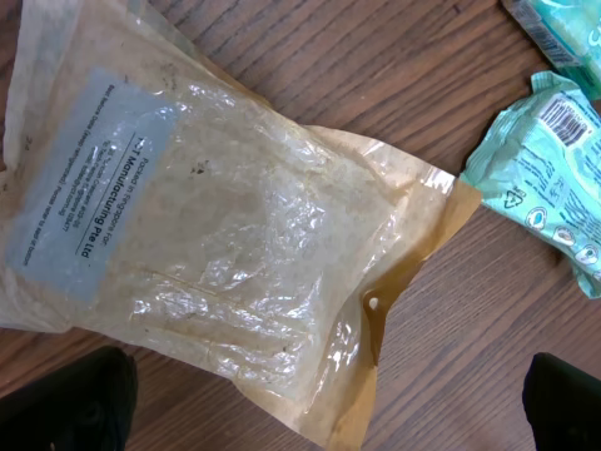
Determine the distance from the pale blue-grey label at pixel (82,198) to the barcode at pixel (566,123). A rough figure will do. Answer in a sentence.

Between the pale blue-grey label at pixel (82,198) and the barcode at pixel (566,123), the distance is 0.22 meters.

From the image, estimate how long the pale blue-grey label at pixel (82,198) really is. A rough figure will do. Answer in a sentence.

The real-world length of the pale blue-grey label at pixel (82,198) comes to approximately 0.08 meters.

width check, the barcode at pixel (566,123) vs 0.04 meters: is it wider

no

i need the depth for the barcode at pixel (566,123)
A rough figure will do. Answer in a sentence.

From the viewpoint of this photo, the barcode at pixel (566,123) is 0.20 meters away.

